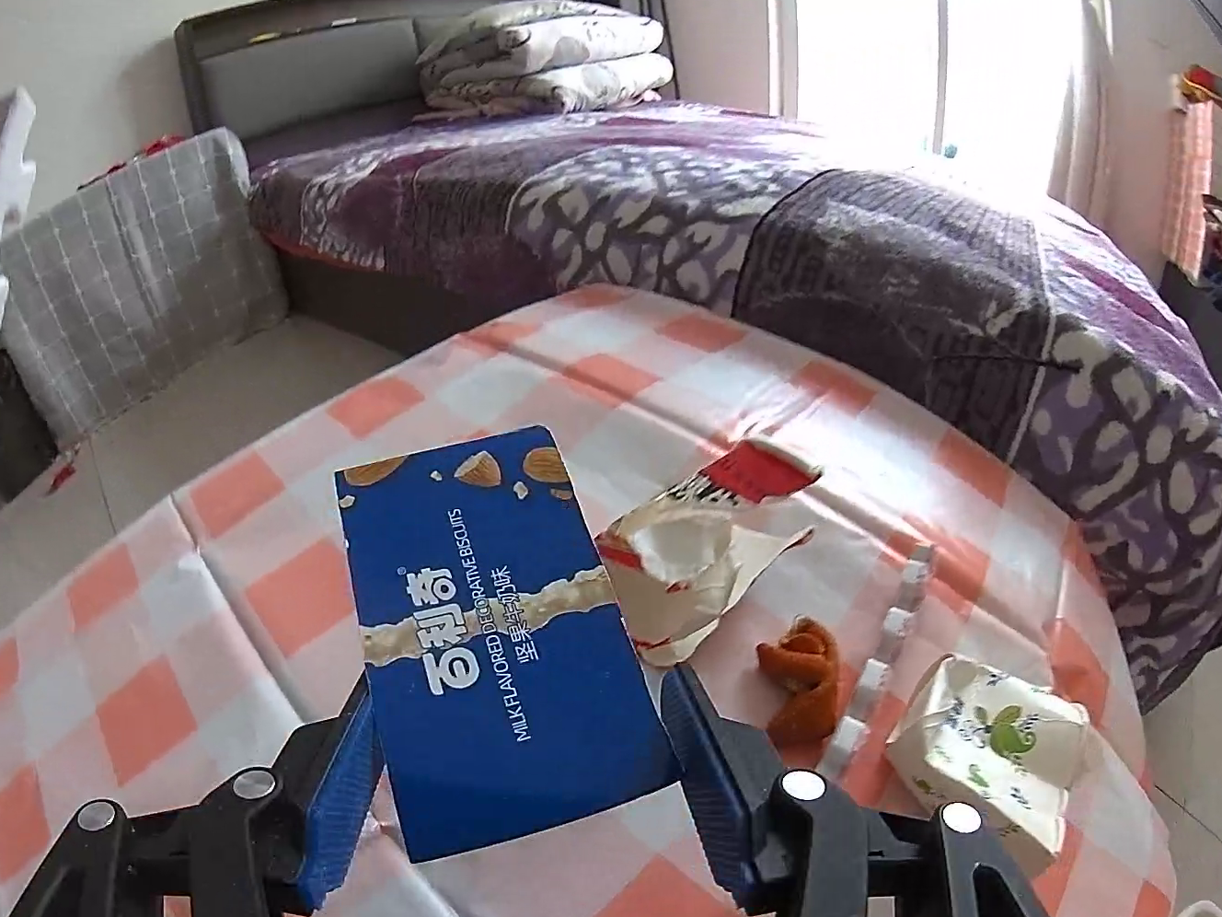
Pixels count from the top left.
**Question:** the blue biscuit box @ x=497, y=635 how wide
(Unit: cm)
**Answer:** 5.2 cm wide.

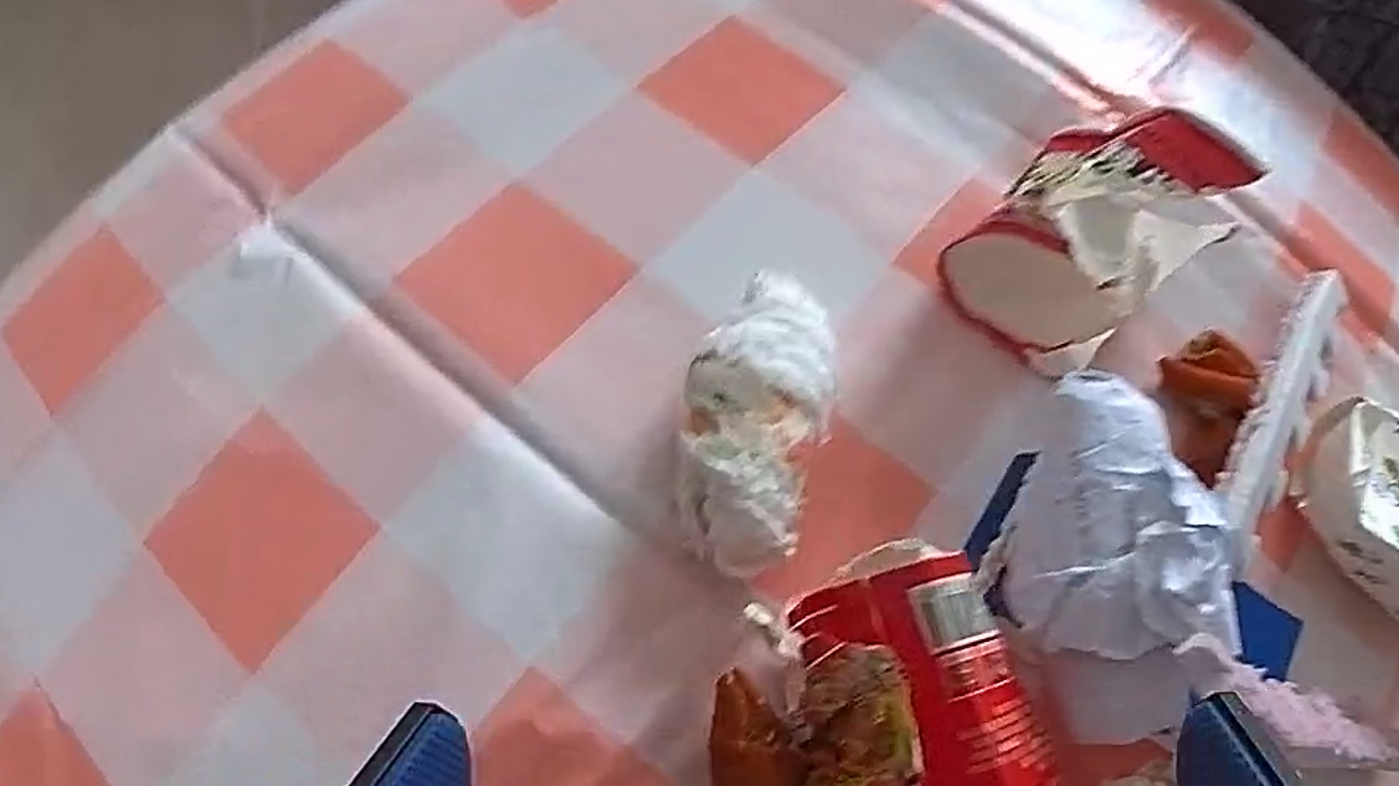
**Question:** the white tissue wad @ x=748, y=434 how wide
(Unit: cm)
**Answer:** 3.6 cm wide.

